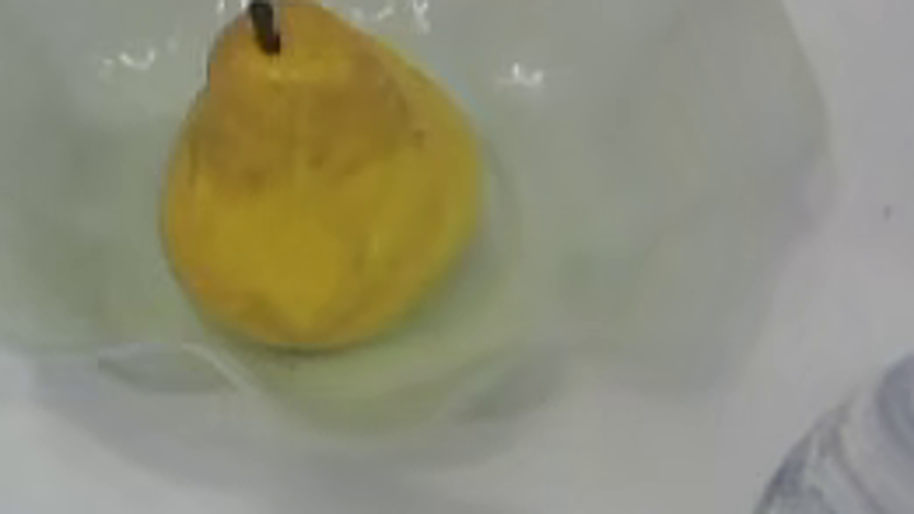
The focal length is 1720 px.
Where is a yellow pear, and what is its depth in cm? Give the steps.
Pixel: (323, 183)
Edges: (245, 339), (391, 49)
Size in the image = sqrt((391 - 245)^2 + (339 - 49)^2) = 325 px
Physical size: about 7.1 cm
Distance from the camera = focal length * physical size / size in the image = 1720 * 7.1 / 325 = 37.6 cm
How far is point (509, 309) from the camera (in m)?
0.419
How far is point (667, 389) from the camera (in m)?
0.416
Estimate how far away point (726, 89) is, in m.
0.418
